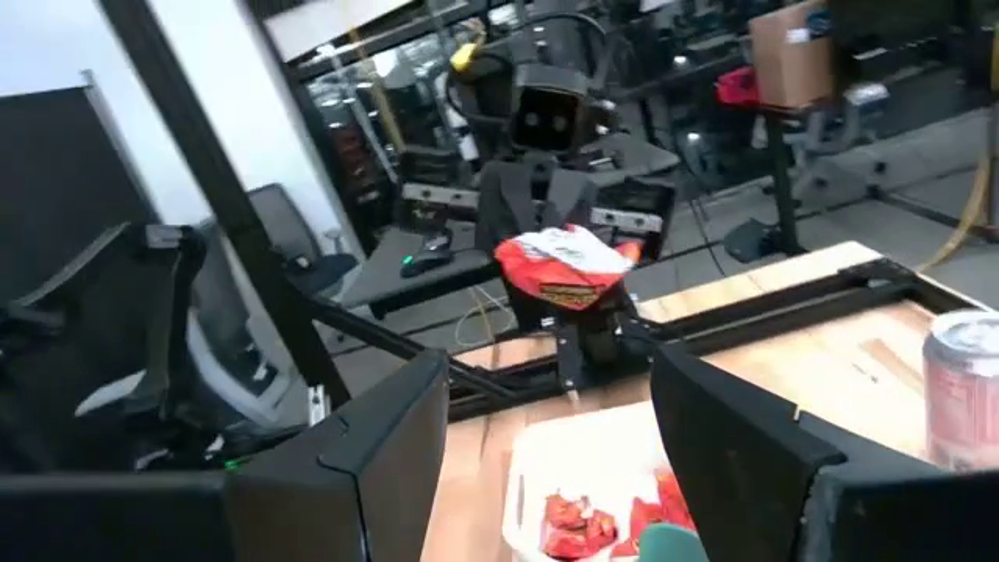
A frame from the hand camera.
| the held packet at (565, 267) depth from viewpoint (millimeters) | 285 |
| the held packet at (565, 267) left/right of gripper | right |
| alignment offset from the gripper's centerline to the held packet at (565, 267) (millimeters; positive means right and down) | 21, 37 |
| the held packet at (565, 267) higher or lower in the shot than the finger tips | higher |
